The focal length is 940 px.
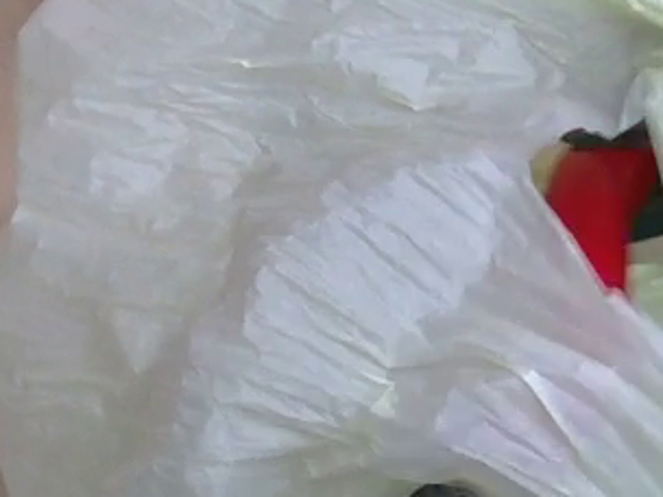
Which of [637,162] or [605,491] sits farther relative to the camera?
[637,162]

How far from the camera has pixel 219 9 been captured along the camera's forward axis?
0.198 meters

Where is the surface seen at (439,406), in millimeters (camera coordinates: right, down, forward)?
(15, 23, 138)

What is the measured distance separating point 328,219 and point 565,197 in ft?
0.181

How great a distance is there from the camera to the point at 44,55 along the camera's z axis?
207 millimetres

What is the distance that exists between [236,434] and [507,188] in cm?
5.7

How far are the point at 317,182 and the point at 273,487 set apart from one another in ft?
0.170

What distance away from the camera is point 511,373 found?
13.9 cm

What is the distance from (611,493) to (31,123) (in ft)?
0.446

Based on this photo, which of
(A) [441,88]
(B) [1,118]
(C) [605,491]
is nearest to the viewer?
(C) [605,491]

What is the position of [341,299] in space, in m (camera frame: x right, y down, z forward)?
(0.001, 0.008, 0.144)

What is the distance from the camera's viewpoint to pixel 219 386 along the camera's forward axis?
0.141 metres

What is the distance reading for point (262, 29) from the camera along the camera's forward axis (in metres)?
0.193

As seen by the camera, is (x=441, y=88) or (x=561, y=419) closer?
(x=561, y=419)

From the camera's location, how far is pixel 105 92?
0.196m

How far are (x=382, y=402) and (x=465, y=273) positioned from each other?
2.3 centimetres

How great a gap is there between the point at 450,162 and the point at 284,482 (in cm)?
5.7

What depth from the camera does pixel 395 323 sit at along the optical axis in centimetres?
14.3

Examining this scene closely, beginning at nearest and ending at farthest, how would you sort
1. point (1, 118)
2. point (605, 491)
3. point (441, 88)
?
point (605, 491) < point (441, 88) < point (1, 118)

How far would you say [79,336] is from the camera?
0.561ft

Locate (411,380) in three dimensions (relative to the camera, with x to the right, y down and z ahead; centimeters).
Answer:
(1.1, 2.0, 14.0)

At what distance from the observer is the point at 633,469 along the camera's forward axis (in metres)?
0.137

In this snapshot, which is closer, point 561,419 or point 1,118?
point 561,419
